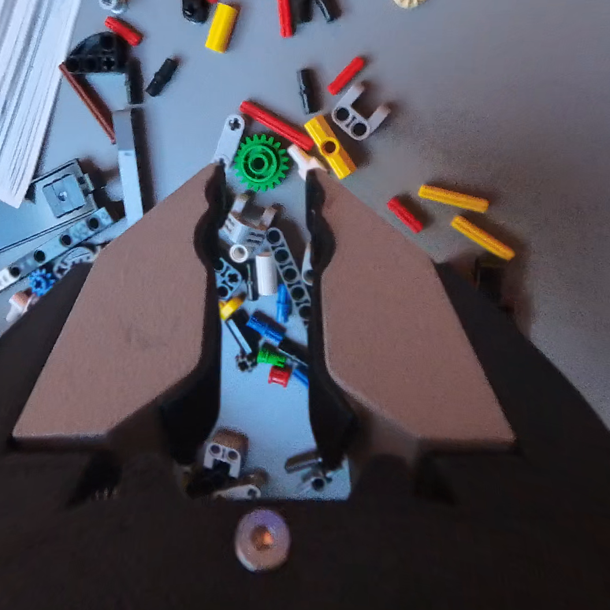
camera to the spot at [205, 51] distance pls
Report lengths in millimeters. 160 mm
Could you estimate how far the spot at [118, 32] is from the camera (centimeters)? 15.7 cm
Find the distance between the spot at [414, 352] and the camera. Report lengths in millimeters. 81 mm
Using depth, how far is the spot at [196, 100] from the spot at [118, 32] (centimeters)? 4.0 cm
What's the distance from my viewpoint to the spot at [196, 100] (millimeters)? 168 mm
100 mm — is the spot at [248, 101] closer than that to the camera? no
